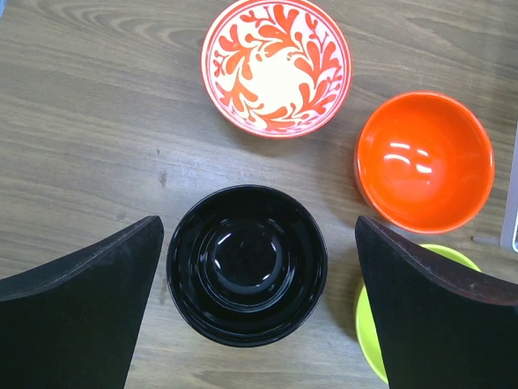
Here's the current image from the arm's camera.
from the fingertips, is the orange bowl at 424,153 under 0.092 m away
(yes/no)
No
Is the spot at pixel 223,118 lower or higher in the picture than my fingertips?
Higher
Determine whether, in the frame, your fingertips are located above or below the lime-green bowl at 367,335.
Above
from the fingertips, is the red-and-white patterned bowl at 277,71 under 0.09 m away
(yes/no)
No
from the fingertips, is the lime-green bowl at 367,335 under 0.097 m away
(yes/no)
No
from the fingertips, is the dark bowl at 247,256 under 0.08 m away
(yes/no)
No
